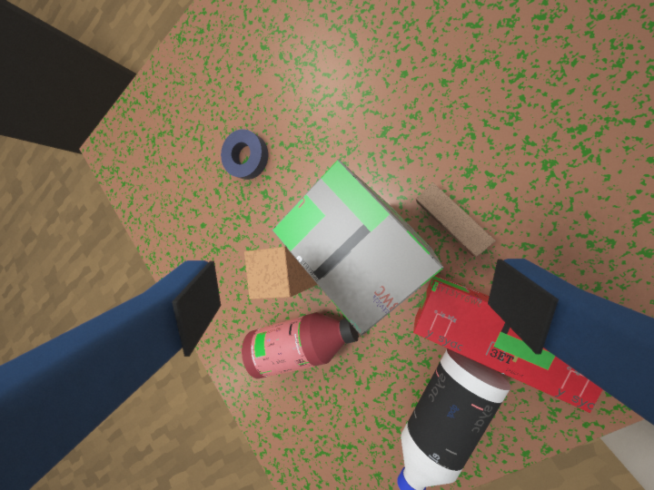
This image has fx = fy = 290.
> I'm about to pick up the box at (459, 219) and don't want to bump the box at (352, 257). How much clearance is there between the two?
25 millimetres
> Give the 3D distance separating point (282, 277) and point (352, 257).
156 millimetres
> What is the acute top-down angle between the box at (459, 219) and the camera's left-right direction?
46 deg
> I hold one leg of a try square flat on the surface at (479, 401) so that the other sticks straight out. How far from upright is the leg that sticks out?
10 deg
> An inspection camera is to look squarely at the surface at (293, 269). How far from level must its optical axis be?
0 deg
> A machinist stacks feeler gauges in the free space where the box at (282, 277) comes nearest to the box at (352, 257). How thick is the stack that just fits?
52 millimetres
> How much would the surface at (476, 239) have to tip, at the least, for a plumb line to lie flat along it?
90 deg
